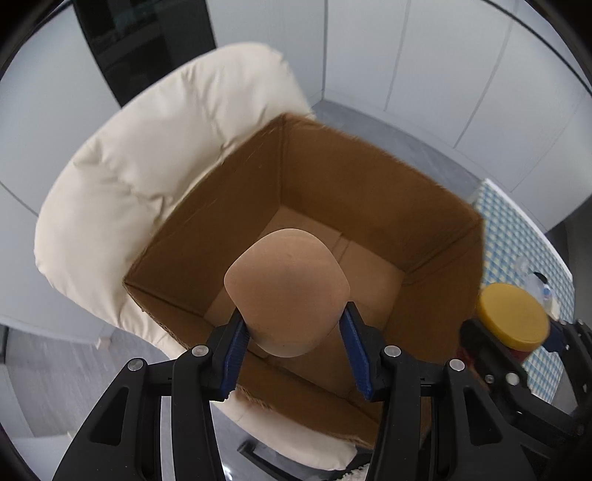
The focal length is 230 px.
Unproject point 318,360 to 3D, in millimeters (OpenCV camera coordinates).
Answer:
(37, 175, 335)

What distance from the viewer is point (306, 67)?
938 millimetres

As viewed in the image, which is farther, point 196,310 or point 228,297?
point 228,297

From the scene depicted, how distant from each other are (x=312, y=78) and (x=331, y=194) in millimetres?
1153

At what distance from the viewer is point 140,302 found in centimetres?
15.4

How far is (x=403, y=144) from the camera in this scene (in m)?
1.082

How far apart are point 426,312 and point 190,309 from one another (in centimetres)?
32.9

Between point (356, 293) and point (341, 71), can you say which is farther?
point (341, 71)

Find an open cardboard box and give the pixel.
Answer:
(370, 185)

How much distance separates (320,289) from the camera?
0.347 feet

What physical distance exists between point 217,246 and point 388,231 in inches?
10.17

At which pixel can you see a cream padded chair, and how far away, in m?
(148, 148), 0.234 m

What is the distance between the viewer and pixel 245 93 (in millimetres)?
286

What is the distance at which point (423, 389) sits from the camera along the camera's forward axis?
60 mm

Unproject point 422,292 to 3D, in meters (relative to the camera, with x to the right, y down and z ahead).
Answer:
(0.196, 0.063, 0.305)

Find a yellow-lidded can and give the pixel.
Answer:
[513, 315]

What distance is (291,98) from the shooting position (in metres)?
0.324

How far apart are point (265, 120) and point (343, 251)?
0.268 m

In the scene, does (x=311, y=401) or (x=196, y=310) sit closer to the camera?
(x=311, y=401)

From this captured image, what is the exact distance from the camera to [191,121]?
0.265 meters
